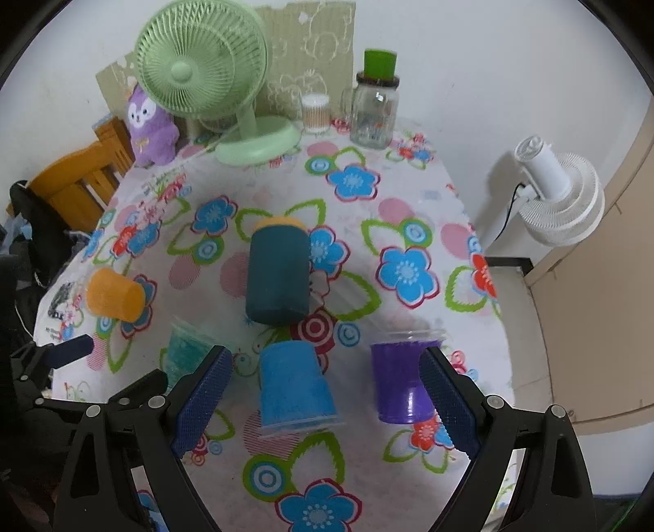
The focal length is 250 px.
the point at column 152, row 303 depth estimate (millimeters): 285
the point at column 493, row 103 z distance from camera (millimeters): 397
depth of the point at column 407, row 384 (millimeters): 192
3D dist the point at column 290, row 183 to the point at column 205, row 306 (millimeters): 226
